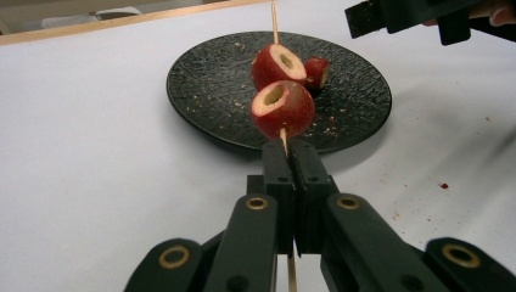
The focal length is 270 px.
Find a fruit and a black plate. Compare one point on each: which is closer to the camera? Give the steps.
Fruit: at (281, 106), depth: about 13.7 cm
Black plate: at (209, 88), depth: about 24.9 cm
Compare the depths: 13.7 < 24.9
Closer: fruit
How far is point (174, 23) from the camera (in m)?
0.384
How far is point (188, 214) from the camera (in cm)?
16.9
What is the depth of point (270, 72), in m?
0.173
